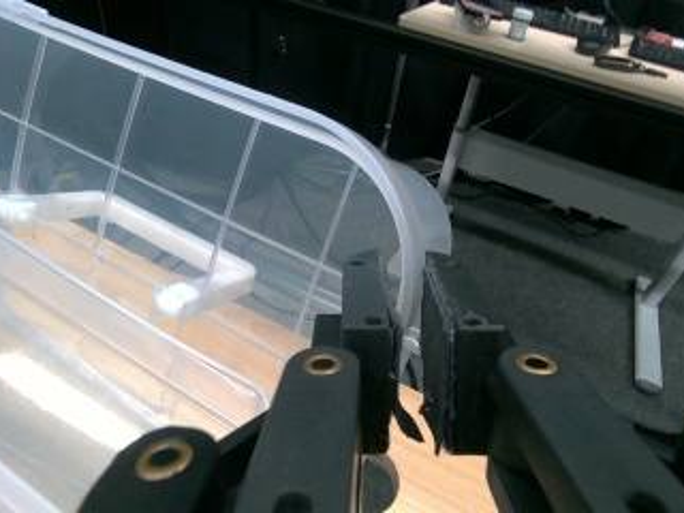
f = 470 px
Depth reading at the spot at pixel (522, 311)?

~1.40 meters

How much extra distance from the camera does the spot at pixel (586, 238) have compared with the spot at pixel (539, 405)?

~1.67 meters

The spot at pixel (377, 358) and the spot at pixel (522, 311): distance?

~1.44 meters

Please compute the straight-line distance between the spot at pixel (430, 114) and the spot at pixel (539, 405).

~1.94 meters

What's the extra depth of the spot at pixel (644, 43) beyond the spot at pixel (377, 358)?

~0.95 meters

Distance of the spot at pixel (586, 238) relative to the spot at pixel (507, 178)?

~0.51 meters

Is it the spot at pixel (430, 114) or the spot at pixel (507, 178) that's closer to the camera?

the spot at pixel (507, 178)

